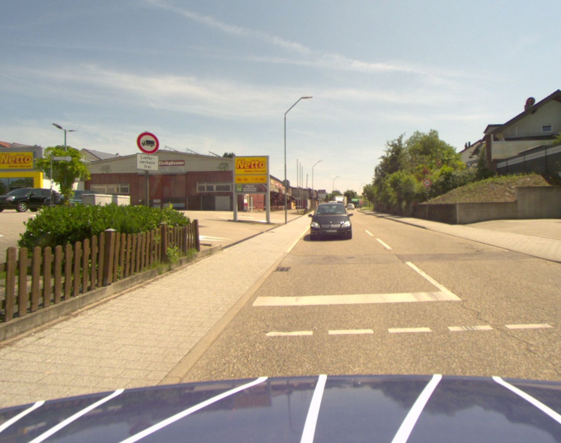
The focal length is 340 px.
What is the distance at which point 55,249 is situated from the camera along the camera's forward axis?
6.51 metres

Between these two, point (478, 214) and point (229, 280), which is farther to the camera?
point (478, 214)

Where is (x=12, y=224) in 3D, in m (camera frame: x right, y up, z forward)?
(-9.63, -0.07, 13.80)

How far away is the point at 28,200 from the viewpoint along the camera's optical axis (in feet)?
81.0

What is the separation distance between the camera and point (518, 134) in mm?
34416

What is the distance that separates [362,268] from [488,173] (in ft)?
79.9

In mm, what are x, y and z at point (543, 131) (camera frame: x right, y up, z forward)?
(29025, 9829, 33332)

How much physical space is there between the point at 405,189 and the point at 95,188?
133 feet

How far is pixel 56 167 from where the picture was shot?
70.4 feet

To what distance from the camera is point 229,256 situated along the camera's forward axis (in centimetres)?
1036

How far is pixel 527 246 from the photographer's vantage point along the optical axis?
9.86 meters

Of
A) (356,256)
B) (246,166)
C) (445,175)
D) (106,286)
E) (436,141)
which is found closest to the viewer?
(106,286)

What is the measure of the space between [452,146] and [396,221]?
3755 cm

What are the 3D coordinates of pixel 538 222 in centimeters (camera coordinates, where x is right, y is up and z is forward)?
(1299, -10, 1544)

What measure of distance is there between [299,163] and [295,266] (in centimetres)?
3591

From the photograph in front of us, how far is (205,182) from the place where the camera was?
148ft

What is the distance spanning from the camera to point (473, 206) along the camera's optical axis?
17.8 m

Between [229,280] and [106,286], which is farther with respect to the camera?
[229,280]

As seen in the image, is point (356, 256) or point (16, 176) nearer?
point (356, 256)

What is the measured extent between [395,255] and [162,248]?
6758mm

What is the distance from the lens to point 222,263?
9.37m

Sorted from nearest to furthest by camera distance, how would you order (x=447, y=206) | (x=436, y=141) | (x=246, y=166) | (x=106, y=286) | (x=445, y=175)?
(x=106, y=286) → (x=447, y=206) → (x=246, y=166) → (x=445, y=175) → (x=436, y=141)

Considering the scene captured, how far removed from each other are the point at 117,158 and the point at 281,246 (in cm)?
4084
